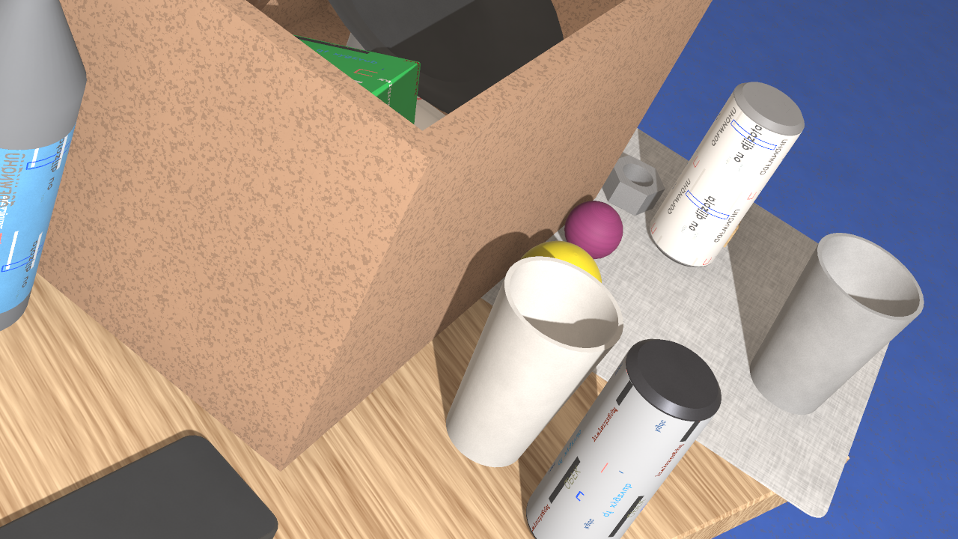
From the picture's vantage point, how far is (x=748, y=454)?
0.892m

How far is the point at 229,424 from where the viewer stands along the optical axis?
0.743 metres

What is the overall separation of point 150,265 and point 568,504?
0.250 m

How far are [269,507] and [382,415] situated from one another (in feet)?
0.330

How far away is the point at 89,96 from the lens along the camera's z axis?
27.24 inches

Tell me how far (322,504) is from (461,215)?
0.167 m

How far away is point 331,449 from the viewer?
76.5cm

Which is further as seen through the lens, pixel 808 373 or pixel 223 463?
pixel 808 373

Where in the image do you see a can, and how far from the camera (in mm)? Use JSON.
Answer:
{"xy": [726, 174], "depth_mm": 955}

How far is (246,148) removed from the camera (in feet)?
2.145

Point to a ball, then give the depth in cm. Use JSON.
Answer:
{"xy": [594, 228], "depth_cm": 94.5}

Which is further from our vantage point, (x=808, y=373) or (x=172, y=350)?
(x=808, y=373)

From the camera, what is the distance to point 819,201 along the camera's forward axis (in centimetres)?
246.9

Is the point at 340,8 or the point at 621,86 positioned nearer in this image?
the point at 340,8

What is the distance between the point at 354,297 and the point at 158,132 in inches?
4.93

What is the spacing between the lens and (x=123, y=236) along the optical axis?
72.2 centimetres

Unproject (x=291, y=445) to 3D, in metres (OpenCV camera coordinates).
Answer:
(-0.096, 0.090, 0.725)

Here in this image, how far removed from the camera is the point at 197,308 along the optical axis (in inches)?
28.25

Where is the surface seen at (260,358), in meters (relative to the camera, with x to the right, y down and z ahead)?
(-0.110, 0.044, 0.709)
